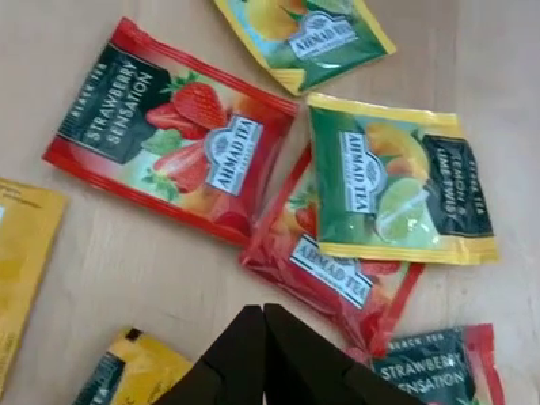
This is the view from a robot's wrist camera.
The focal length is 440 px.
**Question:** If the photo were flipped upside down, which of the red strawberry tea sachet at pixel x=171, y=135 or the green-and-yellow tea sachet at pixel x=403, y=212 would end up nearer the top edge?
**Answer:** the green-and-yellow tea sachet

**Question:** Once the picture is rotated 180 degrees, which would have the larger top-origin y pixel value, the red strawberry tea sachet at pixel x=171, y=135 or the green-and-yellow tea sachet at pixel x=403, y=212?
**Answer:** the red strawberry tea sachet

**Question:** If I push the green-and-yellow tea sachet at pixel x=403, y=212 from its right side, will it move toward the centre or away from the centre of the photo?
**Answer:** toward the centre

**Question:** To place a cup beside the red strawberry tea sachet at pixel x=171, y=135 on the side away from the green-and-yellow tea sachet at pixel x=403, y=212, should it go left or right of the red strawberry tea sachet at pixel x=171, y=135 in the image?
**Answer:** left

